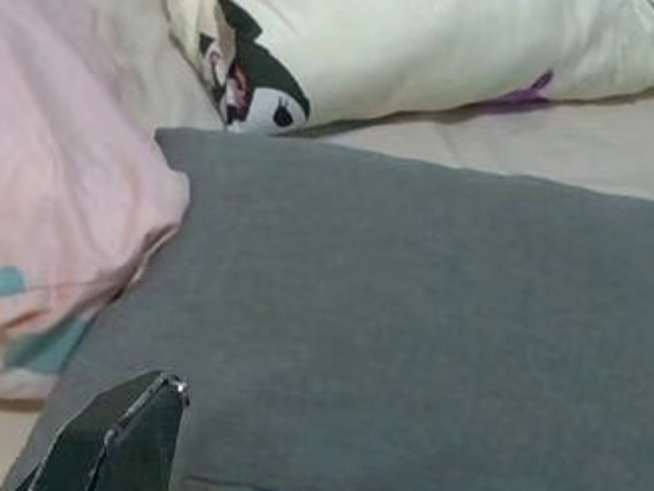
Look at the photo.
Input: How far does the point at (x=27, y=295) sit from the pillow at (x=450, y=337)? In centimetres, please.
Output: It's about 22.0 cm.
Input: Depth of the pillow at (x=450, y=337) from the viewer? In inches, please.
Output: Around 16.7 in.
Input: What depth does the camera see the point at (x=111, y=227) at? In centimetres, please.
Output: Looks like 44.9 cm.
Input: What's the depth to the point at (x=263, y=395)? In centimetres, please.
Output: The camera is 40.3 cm from the point at (x=263, y=395).
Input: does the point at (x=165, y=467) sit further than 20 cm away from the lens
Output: No.
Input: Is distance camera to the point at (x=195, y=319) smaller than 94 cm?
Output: Yes.
